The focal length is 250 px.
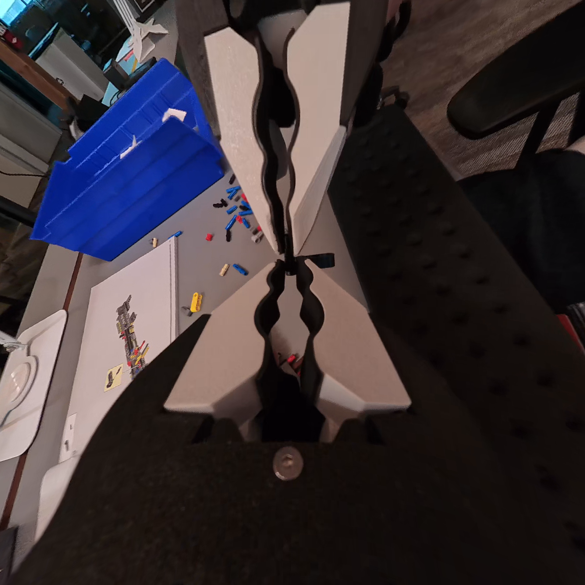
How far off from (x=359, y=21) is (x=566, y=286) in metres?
0.25

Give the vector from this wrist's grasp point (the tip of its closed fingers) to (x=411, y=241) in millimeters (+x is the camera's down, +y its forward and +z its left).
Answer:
(-26, 41, -94)

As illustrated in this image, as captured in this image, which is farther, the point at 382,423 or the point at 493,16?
the point at 493,16

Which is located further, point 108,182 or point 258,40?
point 108,182

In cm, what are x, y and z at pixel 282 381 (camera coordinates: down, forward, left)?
(7.7, 21.1, 0.8)

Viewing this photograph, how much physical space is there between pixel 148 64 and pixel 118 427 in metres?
1.09

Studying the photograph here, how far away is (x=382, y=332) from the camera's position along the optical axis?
0.288ft

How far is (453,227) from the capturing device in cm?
18.4

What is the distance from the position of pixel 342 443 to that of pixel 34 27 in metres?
6.92

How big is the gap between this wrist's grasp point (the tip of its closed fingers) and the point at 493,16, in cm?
187.2

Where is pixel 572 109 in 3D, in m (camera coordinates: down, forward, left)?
(-0.636, 0.853, -0.973)

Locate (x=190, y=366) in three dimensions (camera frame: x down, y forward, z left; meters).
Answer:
(0.023, 0.075, 0.031)

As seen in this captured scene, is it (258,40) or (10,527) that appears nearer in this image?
(258,40)

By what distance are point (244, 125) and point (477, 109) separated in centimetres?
28.4

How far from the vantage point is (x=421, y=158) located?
0.22 metres

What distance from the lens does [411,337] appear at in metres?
0.17

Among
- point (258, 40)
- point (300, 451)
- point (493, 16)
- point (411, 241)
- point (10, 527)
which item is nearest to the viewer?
point (300, 451)

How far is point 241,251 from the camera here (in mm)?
304

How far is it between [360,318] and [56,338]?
0.54 meters

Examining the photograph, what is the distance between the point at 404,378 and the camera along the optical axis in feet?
0.23

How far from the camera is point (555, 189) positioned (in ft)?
0.77

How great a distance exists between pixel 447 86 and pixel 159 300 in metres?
1.51

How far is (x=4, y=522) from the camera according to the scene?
1.016 ft

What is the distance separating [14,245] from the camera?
305.2 centimetres

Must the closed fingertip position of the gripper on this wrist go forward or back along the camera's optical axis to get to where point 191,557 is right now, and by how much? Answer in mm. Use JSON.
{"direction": "back", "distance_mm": 114}

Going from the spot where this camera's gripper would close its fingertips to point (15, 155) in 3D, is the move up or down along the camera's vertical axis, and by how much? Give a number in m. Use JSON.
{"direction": "up", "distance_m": 1.989}

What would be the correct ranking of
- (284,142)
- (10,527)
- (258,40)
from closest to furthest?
(258,40)
(284,142)
(10,527)
